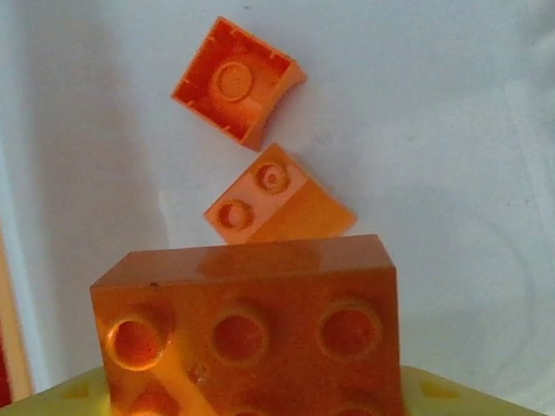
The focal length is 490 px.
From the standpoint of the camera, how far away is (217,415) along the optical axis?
0.079m

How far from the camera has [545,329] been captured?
0.505ft

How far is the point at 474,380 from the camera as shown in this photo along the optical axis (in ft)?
0.519

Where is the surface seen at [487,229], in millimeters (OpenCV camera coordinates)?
(67, 7, 159)

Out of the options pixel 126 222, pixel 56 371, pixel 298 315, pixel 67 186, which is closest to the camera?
pixel 298 315

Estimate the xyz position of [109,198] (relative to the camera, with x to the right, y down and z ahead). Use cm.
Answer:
(-5.7, -0.3, 16.3)

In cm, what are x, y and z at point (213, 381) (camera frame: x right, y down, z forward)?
(-1.0, 2.8, 7.8)

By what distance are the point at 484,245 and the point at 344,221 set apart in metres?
0.045

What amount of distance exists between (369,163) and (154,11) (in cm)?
10.0

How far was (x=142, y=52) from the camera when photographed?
18.4cm

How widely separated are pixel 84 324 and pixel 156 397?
0.069 m

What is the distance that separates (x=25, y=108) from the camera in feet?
0.450

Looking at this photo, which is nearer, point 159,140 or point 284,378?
point 284,378

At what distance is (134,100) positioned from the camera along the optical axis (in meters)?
0.184

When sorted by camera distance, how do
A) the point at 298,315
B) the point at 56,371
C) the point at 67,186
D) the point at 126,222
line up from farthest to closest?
the point at 126,222, the point at 67,186, the point at 56,371, the point at 298,315

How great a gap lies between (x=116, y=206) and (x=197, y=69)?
5.4 cm

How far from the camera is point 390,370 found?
0.077 meters

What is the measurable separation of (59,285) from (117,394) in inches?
2.54

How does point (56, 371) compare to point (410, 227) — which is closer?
point (56, 371)

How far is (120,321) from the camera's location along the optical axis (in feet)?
0.246

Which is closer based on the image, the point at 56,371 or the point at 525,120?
the point at 56,371

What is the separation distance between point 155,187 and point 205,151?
0.077 ft

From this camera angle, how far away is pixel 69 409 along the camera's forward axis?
0.238 ft
